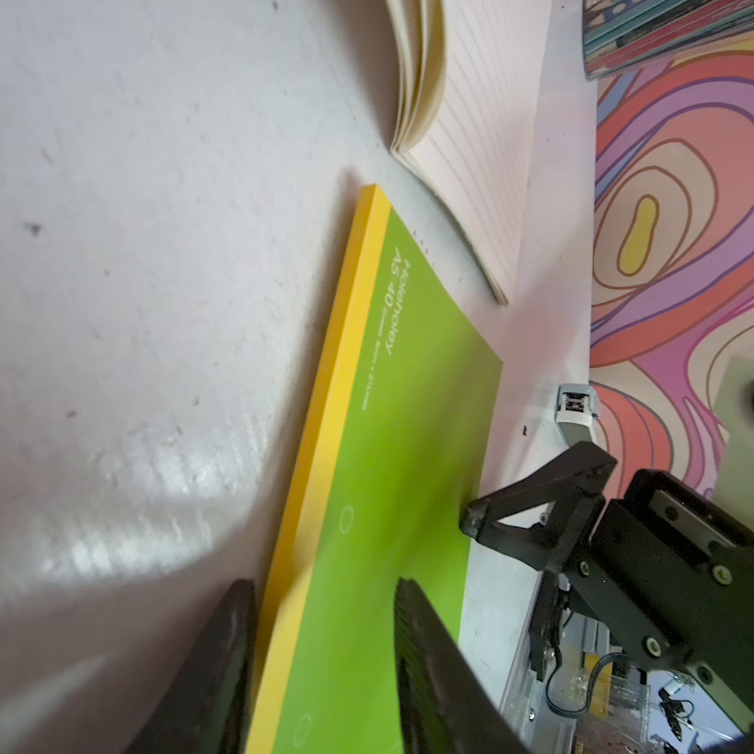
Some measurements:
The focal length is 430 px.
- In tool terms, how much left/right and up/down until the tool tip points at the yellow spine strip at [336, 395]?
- right: 0.4cm, then up: 3.2cm
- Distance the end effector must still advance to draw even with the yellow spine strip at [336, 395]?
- 3.2cm
